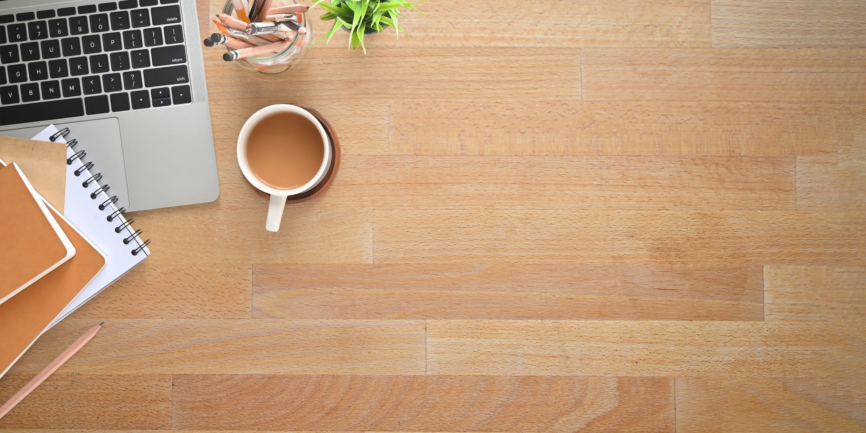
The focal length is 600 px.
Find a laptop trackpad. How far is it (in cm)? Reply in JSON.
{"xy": [102, 152], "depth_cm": 54.9}
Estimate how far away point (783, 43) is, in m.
0.559
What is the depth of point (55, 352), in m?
0.567
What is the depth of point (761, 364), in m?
0.561
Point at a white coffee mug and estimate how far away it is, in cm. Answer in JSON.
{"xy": [271, 190], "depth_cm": 49.8}
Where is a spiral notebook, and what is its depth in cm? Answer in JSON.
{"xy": [95, 218], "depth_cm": 54.8}
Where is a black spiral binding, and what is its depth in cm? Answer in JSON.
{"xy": [99, 190], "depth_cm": 54.6}
